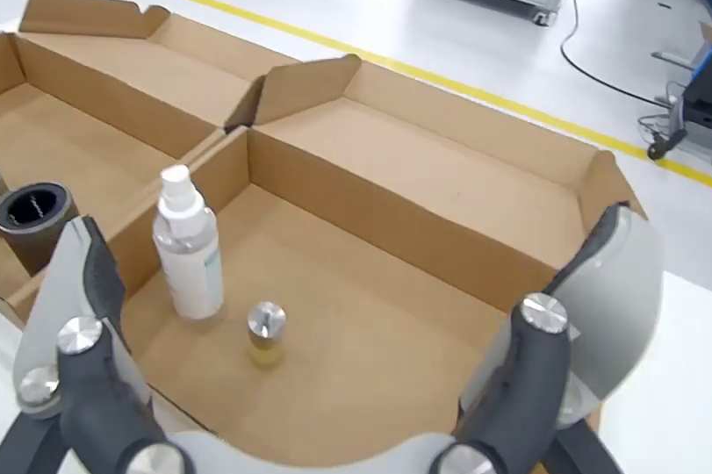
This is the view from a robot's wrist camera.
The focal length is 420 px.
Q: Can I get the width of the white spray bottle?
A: Looks like 1.5 inches.
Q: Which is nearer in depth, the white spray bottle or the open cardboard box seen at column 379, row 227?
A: The white spray bottle, I think.
